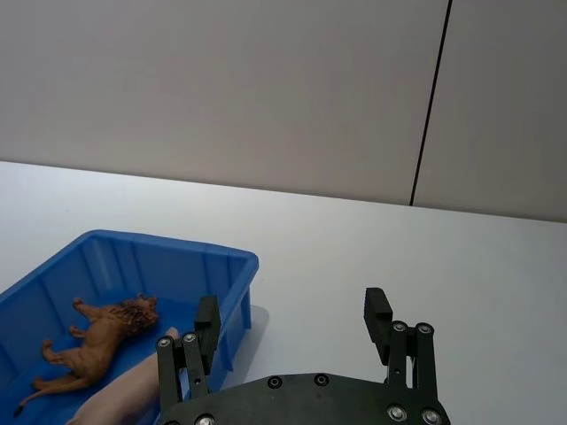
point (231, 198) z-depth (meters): 0.552
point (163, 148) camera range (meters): 0.601
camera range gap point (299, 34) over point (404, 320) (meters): 0.129
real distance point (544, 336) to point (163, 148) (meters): 0.573
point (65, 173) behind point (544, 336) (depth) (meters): 0.328
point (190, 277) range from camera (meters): 0.333
